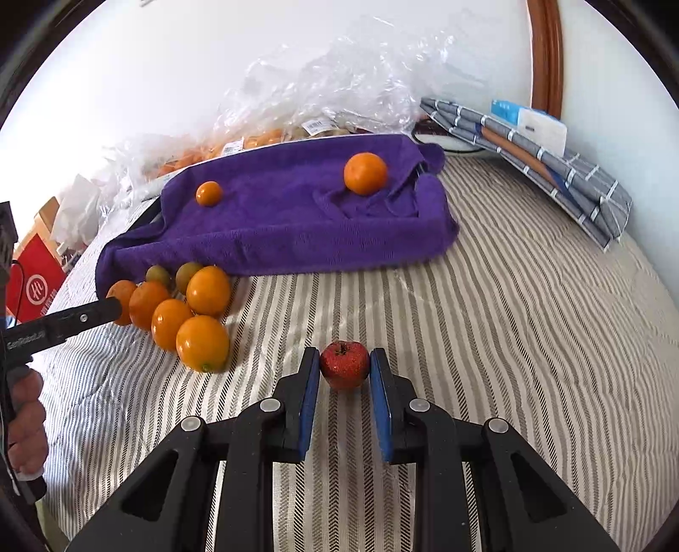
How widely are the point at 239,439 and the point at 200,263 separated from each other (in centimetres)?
16.5

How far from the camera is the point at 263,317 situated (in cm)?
16.4

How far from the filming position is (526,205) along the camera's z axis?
0.221 metres

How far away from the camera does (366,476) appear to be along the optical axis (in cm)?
9.5

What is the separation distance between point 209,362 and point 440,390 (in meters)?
0.126

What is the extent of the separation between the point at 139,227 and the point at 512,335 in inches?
14.79

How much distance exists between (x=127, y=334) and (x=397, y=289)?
8.96 inches

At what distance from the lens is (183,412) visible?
12.1 cm

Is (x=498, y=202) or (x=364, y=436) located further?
(x=498, y=202)

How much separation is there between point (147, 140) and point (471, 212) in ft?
1.746

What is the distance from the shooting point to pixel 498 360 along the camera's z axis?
0.404ft

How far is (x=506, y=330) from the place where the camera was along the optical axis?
0.135 metres

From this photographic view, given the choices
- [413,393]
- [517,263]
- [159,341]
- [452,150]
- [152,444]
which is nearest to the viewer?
[413,393]

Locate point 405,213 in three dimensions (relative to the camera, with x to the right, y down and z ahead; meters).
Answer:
(0.049, -0.061, 0.202)

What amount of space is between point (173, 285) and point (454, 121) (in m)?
0.385

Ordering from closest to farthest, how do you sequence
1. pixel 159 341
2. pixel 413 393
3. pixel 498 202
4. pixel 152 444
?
pixel 413 393
pixel 152 444
pixel 159 341
pixel 498 202

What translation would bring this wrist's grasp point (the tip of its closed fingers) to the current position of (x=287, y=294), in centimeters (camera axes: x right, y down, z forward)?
(-4.0, -3.2, 4.6)

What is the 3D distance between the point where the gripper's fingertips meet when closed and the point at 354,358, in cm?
2.1

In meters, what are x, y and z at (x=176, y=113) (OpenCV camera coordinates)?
(-0.368, -0.383, 0.384)

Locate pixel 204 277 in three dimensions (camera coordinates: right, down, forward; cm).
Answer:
(-9.5, -0.8, 15.9)

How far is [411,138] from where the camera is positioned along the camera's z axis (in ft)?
0.949

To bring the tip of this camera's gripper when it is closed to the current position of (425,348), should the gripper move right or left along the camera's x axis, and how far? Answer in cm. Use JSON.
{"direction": "right", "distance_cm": 4.3}

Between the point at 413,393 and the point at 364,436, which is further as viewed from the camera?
the point at 364,436

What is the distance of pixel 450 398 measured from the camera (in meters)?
0.115

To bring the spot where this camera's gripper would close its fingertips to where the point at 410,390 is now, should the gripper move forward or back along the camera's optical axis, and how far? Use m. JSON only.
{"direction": "back", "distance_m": 0.043}

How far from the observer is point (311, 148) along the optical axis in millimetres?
302
